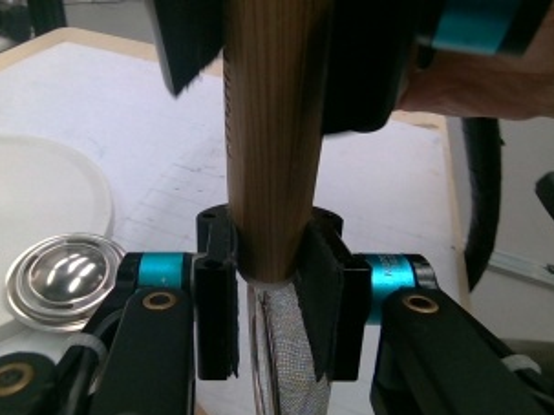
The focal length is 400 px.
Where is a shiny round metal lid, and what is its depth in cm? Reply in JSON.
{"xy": [61, 278], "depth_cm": 23.3}
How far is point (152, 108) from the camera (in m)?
0.424
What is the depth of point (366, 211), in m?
0.330
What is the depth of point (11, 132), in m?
0.368
